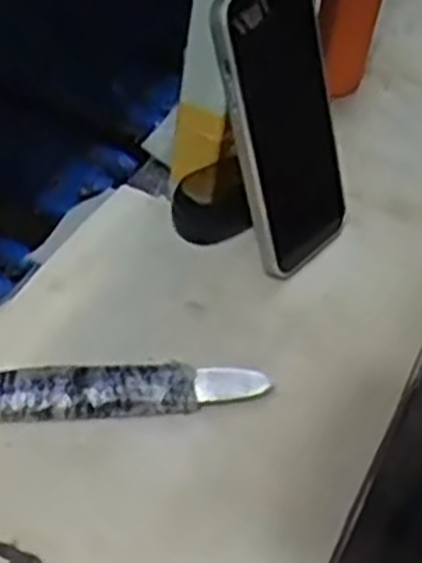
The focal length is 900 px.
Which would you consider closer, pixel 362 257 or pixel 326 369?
pixel 326 369

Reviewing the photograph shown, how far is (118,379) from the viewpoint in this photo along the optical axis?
0.443 m

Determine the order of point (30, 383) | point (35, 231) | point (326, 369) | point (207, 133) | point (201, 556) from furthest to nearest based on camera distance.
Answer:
1. point (35, 231)
2. point (207, 133)
3. point (326, 369)
4. point (30, 383)
5. point (201, 556)

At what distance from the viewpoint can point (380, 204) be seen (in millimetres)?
608

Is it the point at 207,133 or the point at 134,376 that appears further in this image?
the point at 207,133

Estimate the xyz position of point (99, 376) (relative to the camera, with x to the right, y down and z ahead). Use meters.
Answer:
(-0.055, 0.047, 0.441)

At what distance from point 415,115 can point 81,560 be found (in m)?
0.465

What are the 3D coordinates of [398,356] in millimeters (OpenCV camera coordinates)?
(106, 43, 507)

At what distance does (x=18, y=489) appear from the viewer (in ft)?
1.322

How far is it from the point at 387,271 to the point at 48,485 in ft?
0.861

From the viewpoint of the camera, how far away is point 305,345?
499mm

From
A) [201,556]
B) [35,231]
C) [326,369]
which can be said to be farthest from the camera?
[35,231]

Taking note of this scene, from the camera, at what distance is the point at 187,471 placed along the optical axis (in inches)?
16.86

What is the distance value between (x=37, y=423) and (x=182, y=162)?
0.220 metres

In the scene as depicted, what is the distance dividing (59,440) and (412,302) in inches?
9.30

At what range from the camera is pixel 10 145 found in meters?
0.681

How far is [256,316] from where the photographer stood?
0.509 m

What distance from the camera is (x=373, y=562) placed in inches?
51.83

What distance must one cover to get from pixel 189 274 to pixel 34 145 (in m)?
0.232

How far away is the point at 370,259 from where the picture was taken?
0.573 m

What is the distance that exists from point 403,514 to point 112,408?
106.6cm

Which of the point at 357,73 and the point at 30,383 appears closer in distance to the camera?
the point at 30,383

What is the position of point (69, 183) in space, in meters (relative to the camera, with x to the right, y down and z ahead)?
(-0.108, -0.073, 0.686)
